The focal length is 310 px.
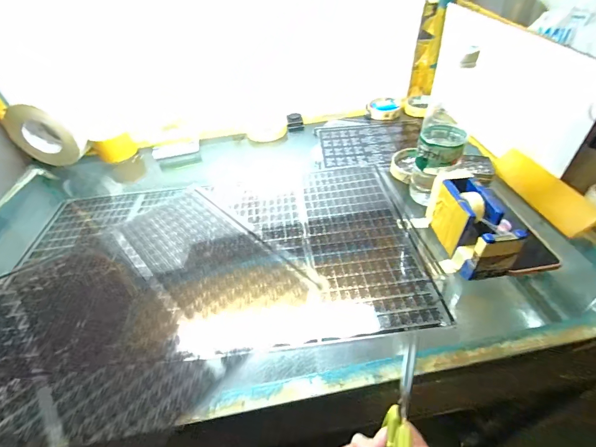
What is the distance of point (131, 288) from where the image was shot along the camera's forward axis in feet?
1.402

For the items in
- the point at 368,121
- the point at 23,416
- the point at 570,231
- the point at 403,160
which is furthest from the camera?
the point at 368,121

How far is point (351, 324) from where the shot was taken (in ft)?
1.190

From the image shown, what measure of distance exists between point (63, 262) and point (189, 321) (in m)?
0.250

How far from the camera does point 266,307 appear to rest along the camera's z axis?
1.272 feet

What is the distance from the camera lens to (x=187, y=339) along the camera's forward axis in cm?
36.3

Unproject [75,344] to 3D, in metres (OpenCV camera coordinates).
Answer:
(-0.271, 0.147, 0.374)

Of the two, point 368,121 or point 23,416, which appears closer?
point 23,416

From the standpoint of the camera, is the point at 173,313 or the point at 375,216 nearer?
the point at 173,313

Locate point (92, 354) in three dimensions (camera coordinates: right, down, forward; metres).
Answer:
(-0.242, 0.154, 0.362)

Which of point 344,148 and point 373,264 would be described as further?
point 344,148

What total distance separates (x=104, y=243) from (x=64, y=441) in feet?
0.922

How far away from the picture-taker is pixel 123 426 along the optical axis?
0.304m

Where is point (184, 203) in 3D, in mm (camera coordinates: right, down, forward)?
(-208, -36, 561)

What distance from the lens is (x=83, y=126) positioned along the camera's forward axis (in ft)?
2.600

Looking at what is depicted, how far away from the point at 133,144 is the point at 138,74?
236mm

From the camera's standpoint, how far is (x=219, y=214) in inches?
20.72

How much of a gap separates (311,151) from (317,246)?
0.289 m

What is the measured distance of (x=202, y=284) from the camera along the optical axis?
42.1cm

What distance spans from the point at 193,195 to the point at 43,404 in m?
0.359

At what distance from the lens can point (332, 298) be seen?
0.391 m

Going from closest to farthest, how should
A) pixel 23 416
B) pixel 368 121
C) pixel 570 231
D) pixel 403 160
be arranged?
pixel 23 416
pixel 570 231
pixel 403 160
pixel 368 121

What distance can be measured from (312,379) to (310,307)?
8.5 centimetres
